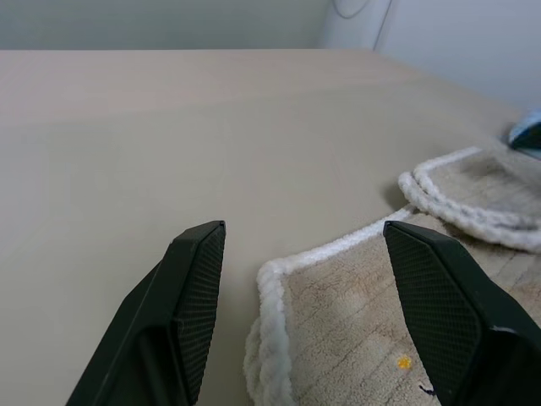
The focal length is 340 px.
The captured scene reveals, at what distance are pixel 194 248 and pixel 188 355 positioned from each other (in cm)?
2.3

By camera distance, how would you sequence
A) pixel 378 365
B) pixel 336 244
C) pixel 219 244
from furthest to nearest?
pixel 336 244 > pixel 378 365 > pixel 219 244

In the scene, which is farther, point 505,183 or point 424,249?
point 505,183

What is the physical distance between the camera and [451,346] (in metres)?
0.067

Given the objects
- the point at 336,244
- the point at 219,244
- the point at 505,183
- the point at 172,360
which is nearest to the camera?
the point at 172,360

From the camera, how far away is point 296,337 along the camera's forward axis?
0.455 ft

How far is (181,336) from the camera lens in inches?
2.47

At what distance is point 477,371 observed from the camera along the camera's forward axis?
0.199ft

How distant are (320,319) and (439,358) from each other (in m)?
0.082

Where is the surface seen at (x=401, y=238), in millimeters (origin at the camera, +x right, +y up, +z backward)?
(37, -9, -94)

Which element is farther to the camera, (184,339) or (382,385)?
(382,385)

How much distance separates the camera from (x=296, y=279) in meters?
0.167

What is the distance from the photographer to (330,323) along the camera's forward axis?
14.8 centimetres

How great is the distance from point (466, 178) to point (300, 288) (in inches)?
7.91

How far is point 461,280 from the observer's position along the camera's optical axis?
2.59 inches

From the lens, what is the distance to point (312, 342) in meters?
0.138

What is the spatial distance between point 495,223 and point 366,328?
0.440ft

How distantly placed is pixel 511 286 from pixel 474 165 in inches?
5.82

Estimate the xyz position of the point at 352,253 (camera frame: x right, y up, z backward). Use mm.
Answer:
(46, -28, -190)

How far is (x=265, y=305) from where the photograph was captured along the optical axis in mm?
149

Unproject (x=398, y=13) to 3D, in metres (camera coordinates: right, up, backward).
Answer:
(0.343, 0.517, -0.888)

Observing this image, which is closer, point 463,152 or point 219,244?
point 219,244

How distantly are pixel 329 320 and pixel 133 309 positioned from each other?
106mm
